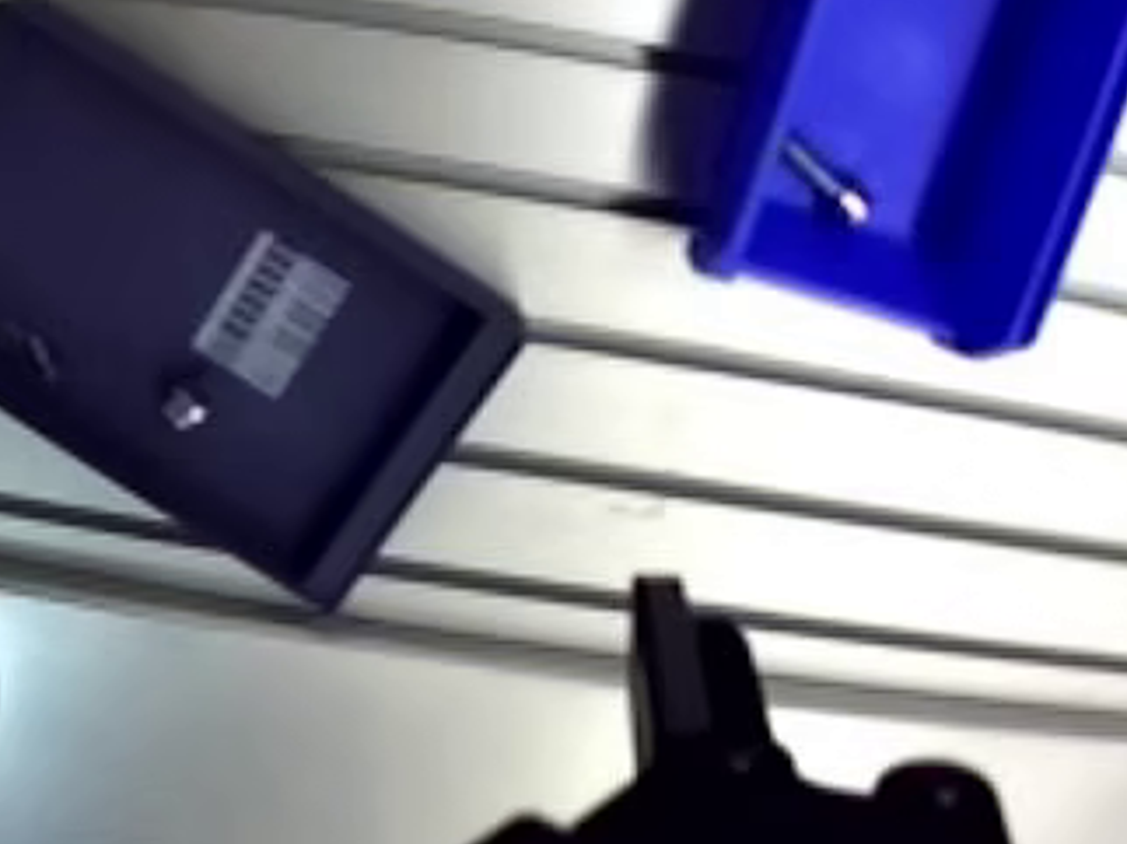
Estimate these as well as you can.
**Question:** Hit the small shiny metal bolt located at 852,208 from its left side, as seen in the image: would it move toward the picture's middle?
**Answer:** No.

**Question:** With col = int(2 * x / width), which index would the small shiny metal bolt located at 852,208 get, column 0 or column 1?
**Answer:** Column 1.

